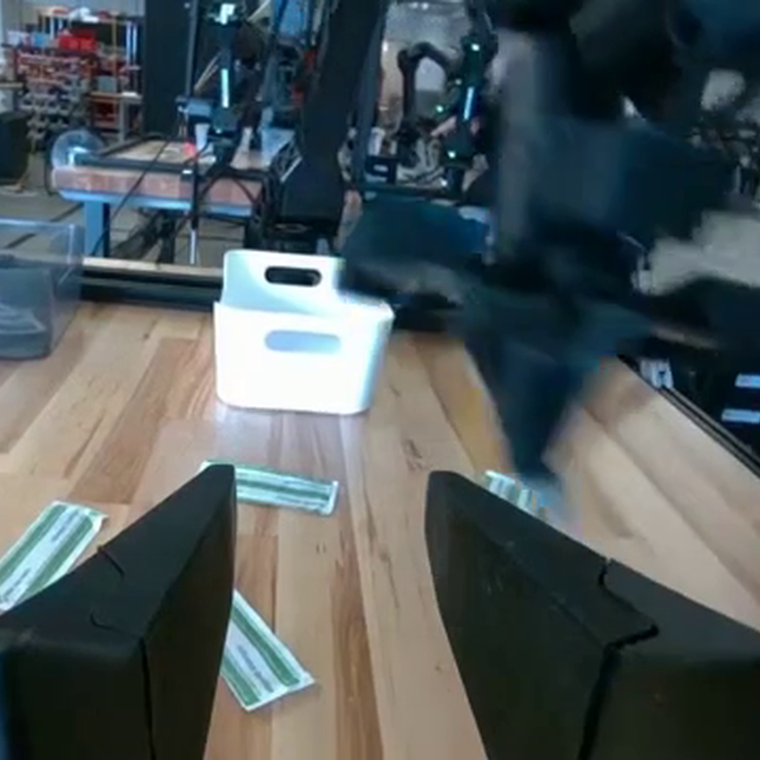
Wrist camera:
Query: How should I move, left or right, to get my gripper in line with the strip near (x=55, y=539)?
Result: left
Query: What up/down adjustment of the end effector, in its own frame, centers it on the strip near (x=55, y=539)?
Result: Move the gripper 5.9 inches down.
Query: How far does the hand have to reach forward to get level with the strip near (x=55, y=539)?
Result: Close to 8.9 inches.
